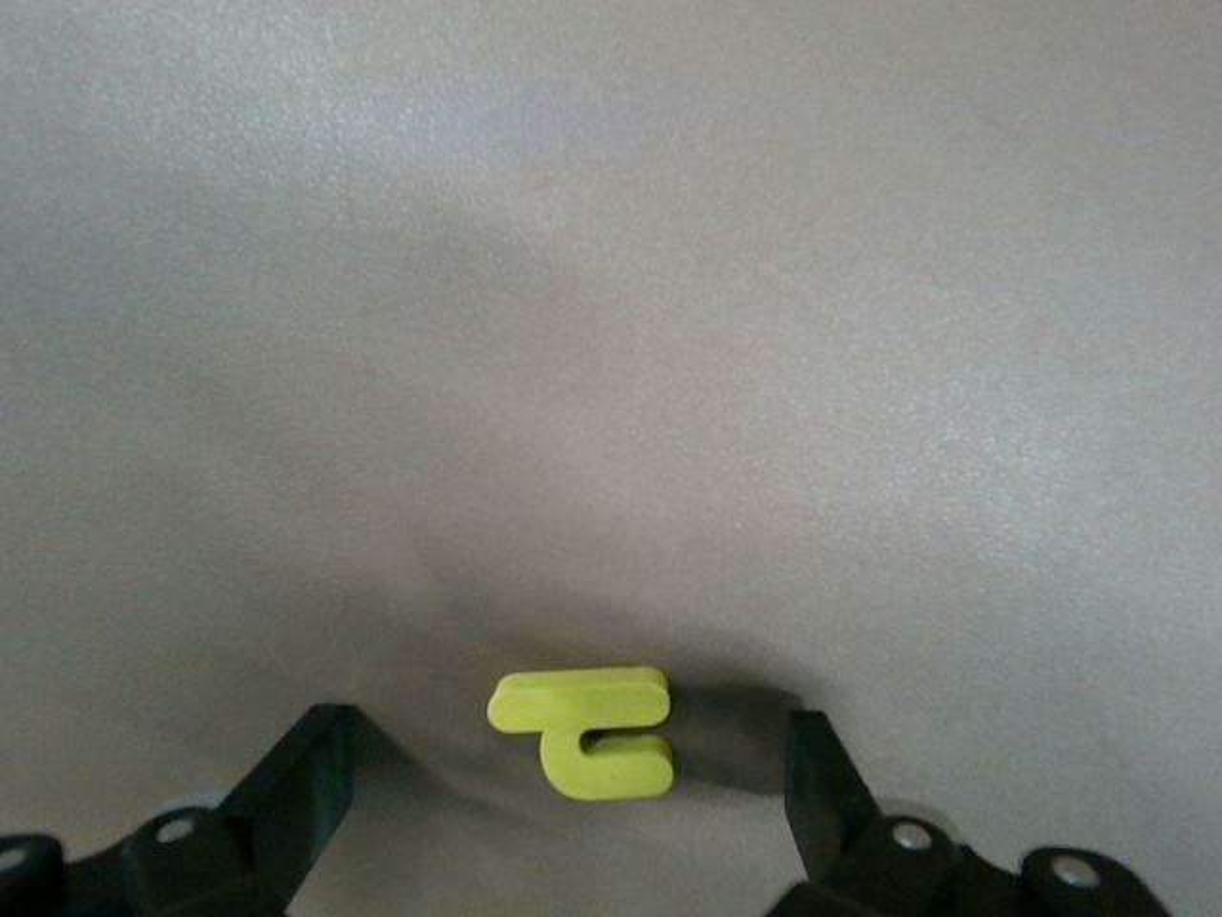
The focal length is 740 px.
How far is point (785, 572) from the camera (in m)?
0.141
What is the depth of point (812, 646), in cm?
14.3
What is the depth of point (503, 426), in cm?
13.6
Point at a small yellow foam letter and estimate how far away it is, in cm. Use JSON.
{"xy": [569, 705], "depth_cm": 13.6}
